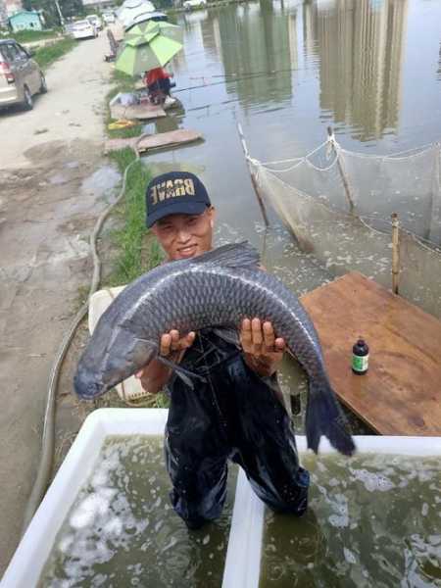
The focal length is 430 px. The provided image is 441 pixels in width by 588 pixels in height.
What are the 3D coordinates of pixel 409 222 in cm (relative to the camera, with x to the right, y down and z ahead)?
(335, -126, 764)

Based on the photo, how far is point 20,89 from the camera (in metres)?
17.8

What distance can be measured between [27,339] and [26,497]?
99.8 inches

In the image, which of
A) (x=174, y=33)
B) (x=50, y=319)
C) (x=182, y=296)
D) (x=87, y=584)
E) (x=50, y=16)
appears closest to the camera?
(x=182, y=296)

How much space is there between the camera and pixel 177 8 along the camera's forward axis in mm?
69500

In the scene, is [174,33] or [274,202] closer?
[274,202]

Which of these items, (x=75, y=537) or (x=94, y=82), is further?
(x=94, y=82)

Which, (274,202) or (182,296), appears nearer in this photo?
(182,296)

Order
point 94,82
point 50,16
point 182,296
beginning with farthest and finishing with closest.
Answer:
1. point 50,16
2. point 94,82
3. point 182,296

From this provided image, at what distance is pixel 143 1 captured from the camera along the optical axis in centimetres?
2292

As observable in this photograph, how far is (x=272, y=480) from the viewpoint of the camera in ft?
9.62

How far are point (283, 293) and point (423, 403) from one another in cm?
254

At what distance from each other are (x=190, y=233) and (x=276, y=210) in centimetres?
526

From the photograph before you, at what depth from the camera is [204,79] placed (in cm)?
2059

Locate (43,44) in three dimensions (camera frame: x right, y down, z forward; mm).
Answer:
(-17432, -24578, 42375)

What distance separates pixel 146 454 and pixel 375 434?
2.16 meters

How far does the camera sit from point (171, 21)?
4869 cm

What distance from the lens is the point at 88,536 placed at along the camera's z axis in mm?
3453

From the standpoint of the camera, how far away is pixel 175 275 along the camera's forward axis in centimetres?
223

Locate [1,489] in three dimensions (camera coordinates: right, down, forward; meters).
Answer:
(-2.09, 1.86, 4.10)

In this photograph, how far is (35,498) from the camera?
150 inches

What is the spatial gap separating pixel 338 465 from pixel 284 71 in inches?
779

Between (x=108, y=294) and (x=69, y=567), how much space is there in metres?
2.74
